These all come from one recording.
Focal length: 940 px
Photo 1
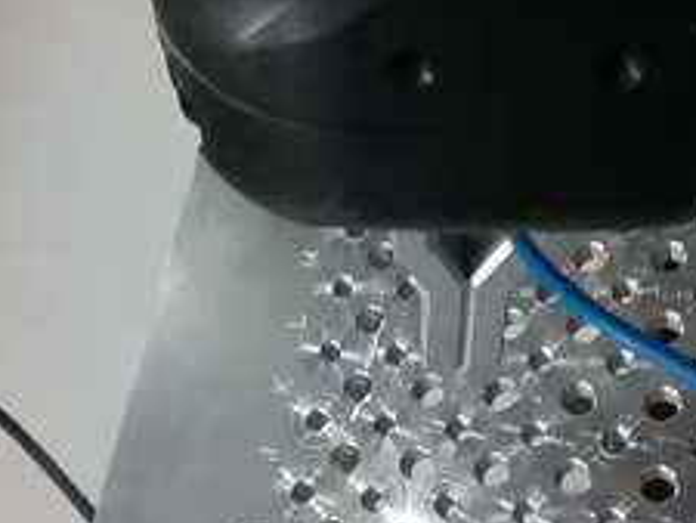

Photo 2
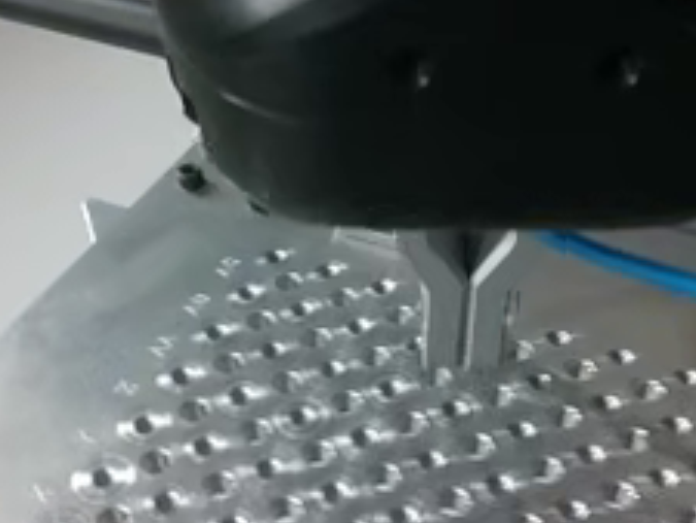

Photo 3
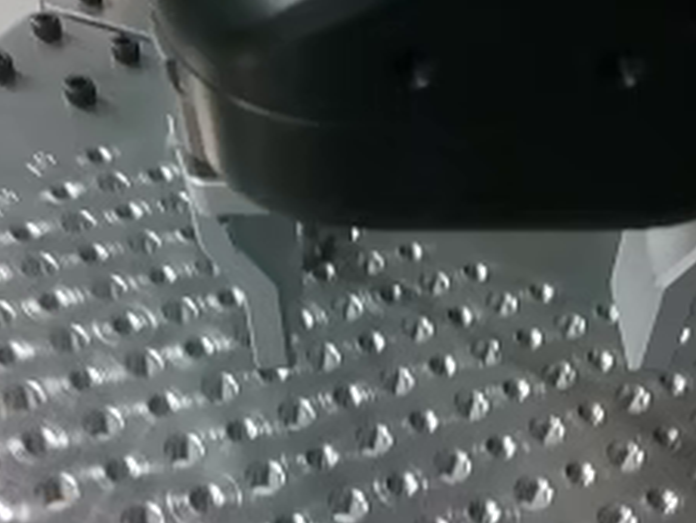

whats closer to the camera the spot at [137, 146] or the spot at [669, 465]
spot at [669, 465]
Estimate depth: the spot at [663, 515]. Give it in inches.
8.6
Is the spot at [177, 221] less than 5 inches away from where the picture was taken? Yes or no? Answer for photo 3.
no
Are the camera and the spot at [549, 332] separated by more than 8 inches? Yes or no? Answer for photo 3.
yes
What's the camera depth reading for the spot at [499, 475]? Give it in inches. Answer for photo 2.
10.0
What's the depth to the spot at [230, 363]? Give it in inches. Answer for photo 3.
9.3
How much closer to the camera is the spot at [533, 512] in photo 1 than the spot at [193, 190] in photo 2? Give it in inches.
5.0
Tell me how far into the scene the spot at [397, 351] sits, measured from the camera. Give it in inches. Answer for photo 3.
9.7
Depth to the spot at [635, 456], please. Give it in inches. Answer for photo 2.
10.1
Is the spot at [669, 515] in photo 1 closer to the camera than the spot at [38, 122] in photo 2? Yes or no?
yes
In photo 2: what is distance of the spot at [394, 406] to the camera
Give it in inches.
10.7
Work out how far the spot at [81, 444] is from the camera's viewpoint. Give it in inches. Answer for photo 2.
10.5
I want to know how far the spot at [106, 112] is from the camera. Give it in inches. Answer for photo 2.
64.6
